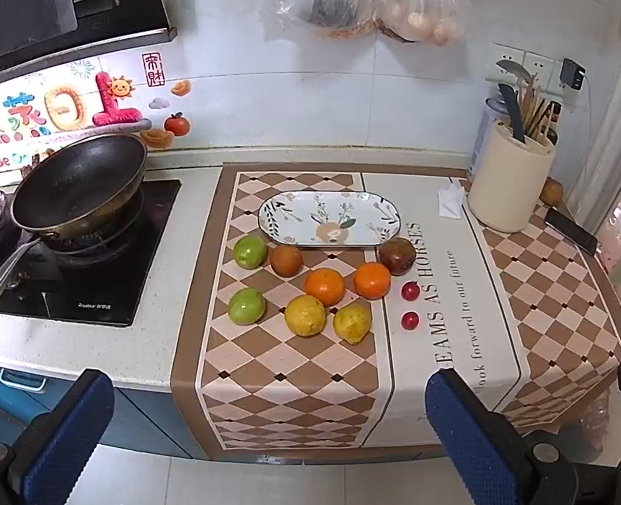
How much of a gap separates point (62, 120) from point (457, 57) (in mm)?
948

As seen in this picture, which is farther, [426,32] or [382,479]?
[382,479]

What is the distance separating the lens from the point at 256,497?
3.396 feet

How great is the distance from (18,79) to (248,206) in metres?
0.682

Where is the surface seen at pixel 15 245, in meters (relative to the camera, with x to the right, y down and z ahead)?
(-0.696, -0.022, 0.705)

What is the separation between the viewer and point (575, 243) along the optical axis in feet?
2.458

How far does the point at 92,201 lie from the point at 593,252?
115.7cm

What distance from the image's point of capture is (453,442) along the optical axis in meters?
0.095

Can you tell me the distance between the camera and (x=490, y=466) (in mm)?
74

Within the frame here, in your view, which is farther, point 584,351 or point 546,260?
point 546,260

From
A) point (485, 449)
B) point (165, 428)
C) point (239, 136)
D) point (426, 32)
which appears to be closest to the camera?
point (485, 449)

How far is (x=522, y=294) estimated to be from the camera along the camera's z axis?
650 millimetres

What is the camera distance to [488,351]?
0.570m

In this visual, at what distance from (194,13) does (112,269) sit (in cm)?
53.9

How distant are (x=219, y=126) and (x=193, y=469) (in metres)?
1.071

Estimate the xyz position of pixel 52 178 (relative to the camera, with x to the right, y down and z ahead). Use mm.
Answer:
(-566, -171, 690)

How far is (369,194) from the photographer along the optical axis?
0.789 metres

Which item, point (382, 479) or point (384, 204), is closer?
point (384, 204)

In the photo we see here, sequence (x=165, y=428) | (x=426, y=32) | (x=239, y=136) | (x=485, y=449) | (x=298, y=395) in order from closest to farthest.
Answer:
1. (x=485, y=449)
2. (x=298, y=395)
3. (x=426, y=32)
4. (x=165, y=428)
5. (x=239, y=136)

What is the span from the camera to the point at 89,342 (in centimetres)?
55.1

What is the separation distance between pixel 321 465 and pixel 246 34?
124.5cm

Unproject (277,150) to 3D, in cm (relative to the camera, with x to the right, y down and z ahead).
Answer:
(-7.4, -24.2, 88.1)

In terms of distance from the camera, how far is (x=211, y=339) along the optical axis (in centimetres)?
57.3
